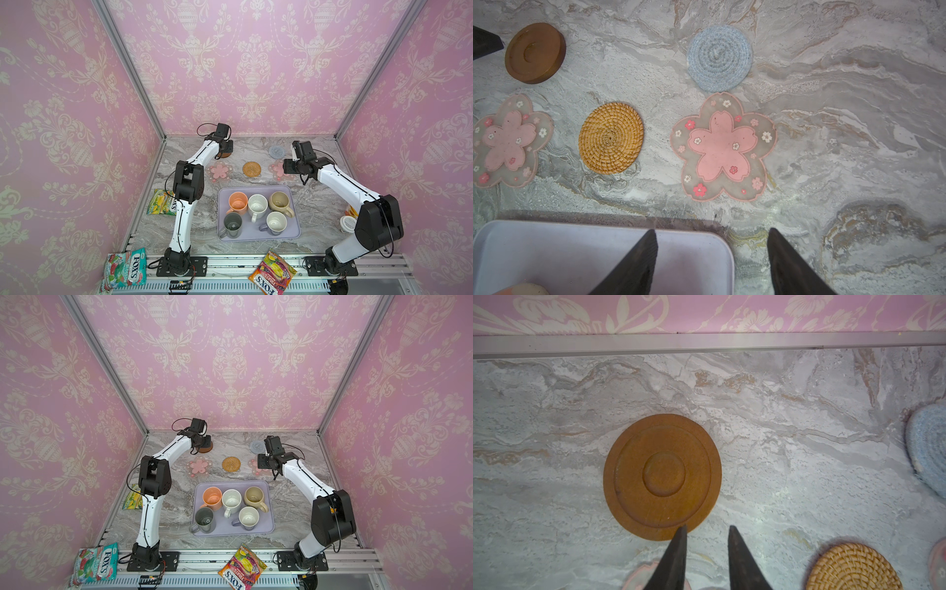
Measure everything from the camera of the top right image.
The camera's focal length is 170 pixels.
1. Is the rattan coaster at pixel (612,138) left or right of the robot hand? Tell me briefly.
Easy: left.
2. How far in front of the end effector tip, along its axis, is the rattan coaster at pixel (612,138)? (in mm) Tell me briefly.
I'd say 173 mm.
